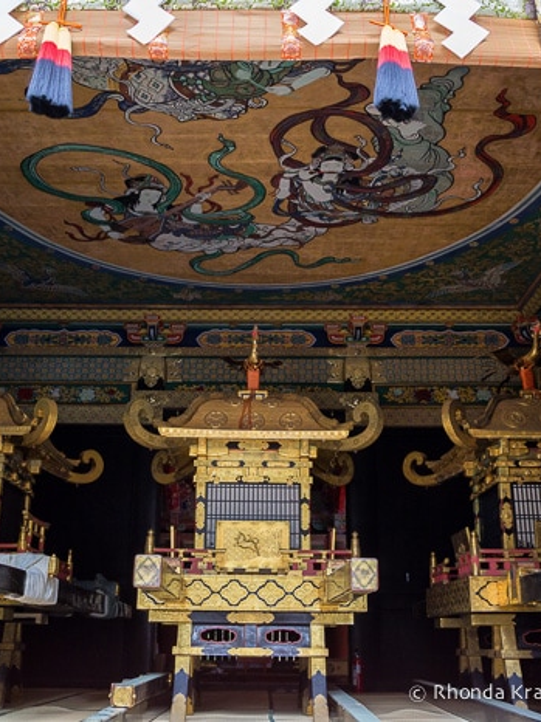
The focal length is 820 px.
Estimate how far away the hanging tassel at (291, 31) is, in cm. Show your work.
Edges: (290, 10), (290, 60)
Physical size ≈ 23.6 cm
Apparent size = 60 - 10 = 50 px
Distance = focal length * physical size / apparent size = 820 * 23.6 / 50 = 387.0 cm
